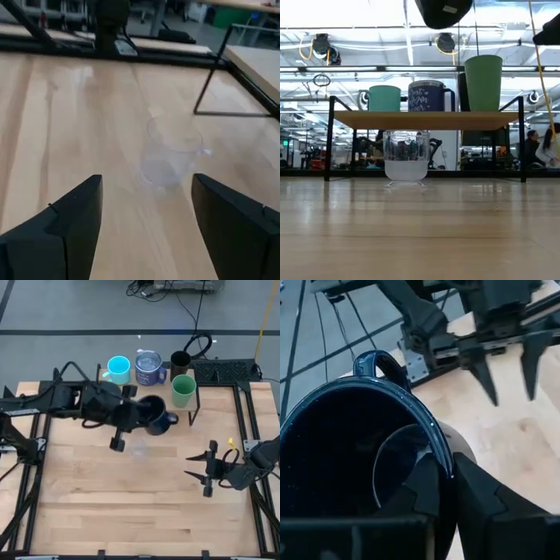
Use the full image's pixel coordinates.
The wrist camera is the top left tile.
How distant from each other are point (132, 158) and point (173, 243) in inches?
5.57

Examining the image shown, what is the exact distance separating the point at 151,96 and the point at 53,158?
0.903 feet

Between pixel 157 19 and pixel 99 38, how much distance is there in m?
2.11

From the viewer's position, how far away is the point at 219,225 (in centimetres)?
8.3

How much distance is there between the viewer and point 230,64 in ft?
2.46

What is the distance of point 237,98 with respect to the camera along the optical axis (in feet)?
2.06

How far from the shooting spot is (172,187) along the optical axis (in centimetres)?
36.2

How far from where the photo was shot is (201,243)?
304 millimetres

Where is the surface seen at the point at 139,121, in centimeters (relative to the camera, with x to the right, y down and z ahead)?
(-0.2, -3.4, 46.8)

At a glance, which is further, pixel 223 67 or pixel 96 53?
pixel 223 67

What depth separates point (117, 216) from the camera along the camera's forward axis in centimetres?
30.7

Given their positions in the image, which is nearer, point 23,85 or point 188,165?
point 188,165

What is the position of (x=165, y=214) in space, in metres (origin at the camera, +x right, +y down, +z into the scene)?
(0.032, 0.096, 0.326)

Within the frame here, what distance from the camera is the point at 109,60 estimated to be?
64.5 centimetres

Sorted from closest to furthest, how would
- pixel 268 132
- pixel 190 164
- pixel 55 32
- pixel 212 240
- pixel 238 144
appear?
pixel 212 240
pixel 190 164
pixel 238 144
pixel 268 132
pixel 55 32

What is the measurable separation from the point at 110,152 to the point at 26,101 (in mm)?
193

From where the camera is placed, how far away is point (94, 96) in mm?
505

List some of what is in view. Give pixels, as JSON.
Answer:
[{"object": "small clear glass", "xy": [170, 152]}]
